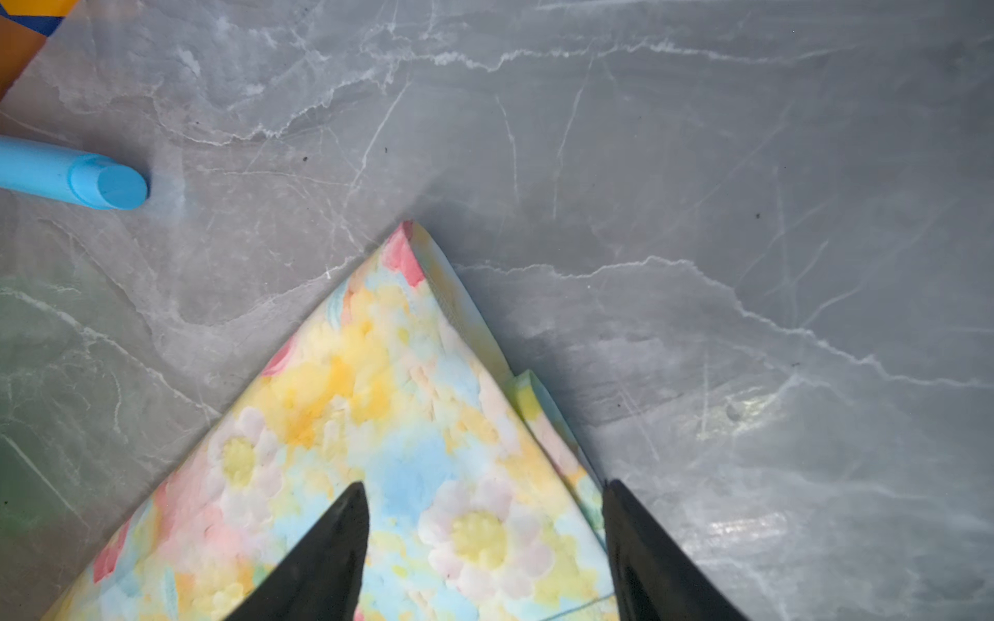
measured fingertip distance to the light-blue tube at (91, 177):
0.27 meters
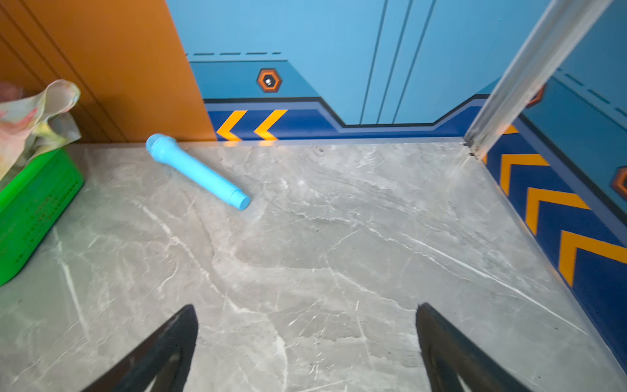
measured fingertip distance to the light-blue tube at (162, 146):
0.42 meters
